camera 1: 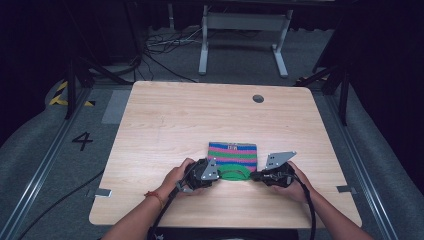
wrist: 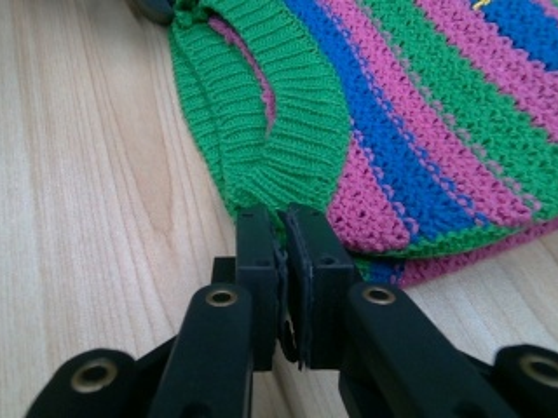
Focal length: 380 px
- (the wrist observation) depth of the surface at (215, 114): 13.0 centimeters
